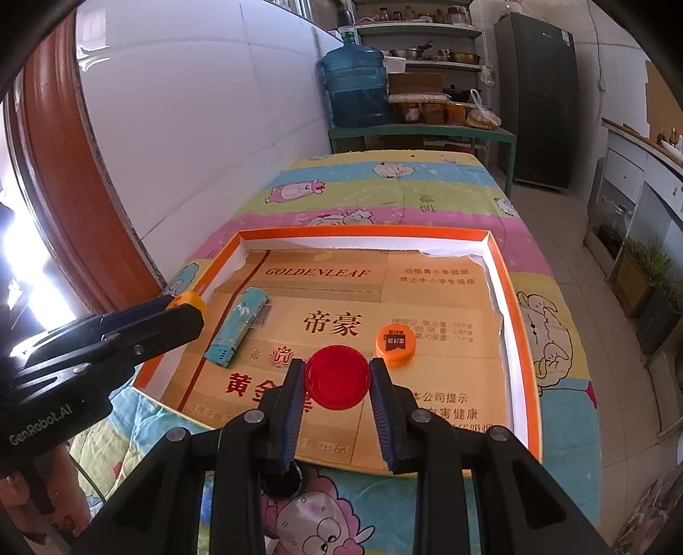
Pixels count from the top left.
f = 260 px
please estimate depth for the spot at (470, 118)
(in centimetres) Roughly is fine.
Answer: 80 centimetres
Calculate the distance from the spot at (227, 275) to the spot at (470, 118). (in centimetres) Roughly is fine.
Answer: 112 centimetres
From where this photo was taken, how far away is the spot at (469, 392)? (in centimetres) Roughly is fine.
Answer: 16 centimetres
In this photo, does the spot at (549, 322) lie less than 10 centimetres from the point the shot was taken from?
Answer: no
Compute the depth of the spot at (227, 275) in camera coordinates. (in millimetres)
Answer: 290 millimetres
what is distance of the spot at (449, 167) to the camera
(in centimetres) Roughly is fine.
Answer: 48 centimetres
